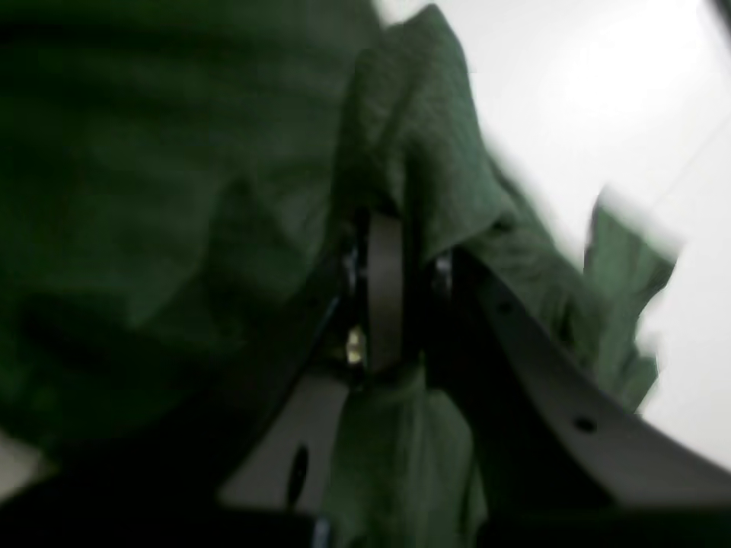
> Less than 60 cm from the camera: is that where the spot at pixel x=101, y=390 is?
yep
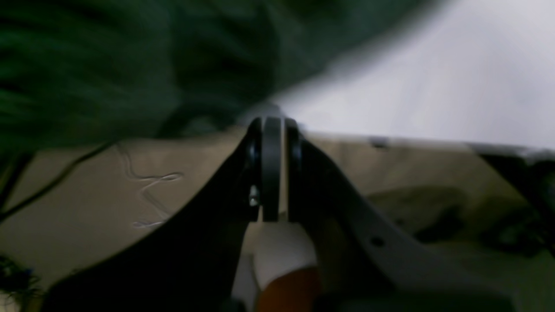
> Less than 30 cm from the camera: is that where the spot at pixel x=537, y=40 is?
yep
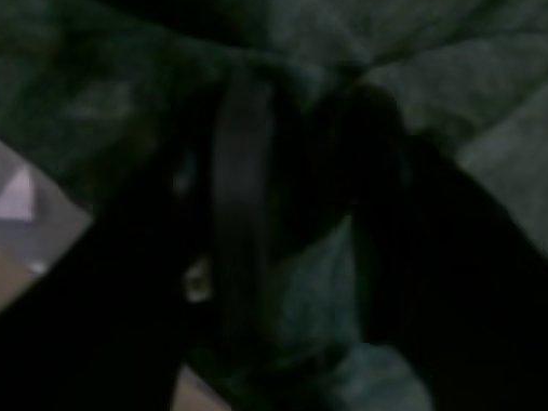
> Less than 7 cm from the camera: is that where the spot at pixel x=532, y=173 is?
nope
